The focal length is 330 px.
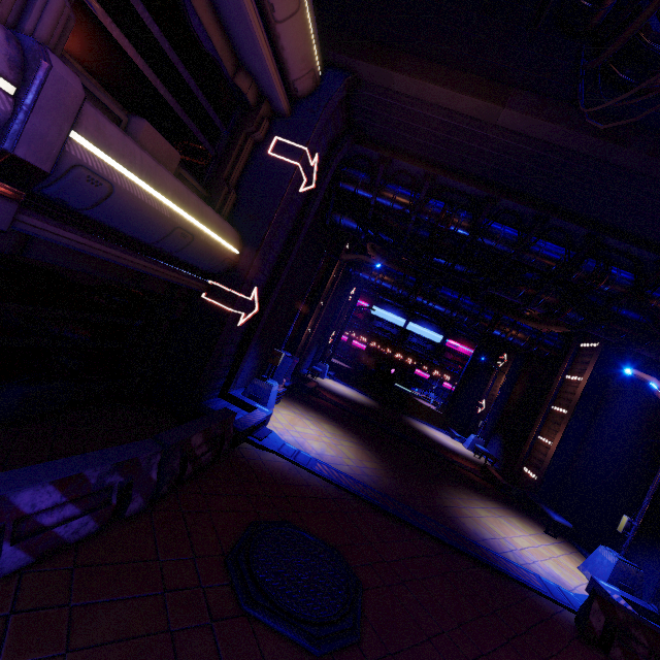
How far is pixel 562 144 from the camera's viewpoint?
7.21 m

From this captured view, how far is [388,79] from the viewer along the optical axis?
7605 mm

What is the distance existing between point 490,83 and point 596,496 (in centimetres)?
1454

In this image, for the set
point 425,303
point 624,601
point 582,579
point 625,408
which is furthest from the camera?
point 425,303

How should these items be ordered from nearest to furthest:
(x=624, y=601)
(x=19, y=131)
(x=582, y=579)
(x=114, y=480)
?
(x=19, y=131) < (x=114, y=480) < (x=624, y=601) < (x=582, y=579)

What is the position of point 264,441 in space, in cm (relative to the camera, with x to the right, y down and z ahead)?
(-170, 290, 855)

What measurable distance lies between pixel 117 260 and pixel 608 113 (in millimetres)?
9813

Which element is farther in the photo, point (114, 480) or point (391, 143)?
point (391, 143)

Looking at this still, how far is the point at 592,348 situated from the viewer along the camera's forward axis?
51.9 feet

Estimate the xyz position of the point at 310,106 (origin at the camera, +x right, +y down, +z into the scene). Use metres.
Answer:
(-0.46, -5.37, 7.94)

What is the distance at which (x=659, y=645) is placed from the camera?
6168mm

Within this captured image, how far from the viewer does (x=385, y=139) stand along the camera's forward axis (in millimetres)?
9859

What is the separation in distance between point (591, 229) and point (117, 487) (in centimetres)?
1234

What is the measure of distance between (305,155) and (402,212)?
4673 mm

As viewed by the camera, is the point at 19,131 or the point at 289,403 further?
the point at 289,403

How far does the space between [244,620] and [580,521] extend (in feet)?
47.7

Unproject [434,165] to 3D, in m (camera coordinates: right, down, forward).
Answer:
(3.17, -4.98, 10.00)

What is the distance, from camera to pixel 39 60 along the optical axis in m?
2.96

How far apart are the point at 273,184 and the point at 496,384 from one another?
2307cm

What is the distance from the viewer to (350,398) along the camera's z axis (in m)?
21.0

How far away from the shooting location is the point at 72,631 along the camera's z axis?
3002 mm

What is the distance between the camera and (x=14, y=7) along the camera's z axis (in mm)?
3256

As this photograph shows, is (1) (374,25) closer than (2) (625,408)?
Yes
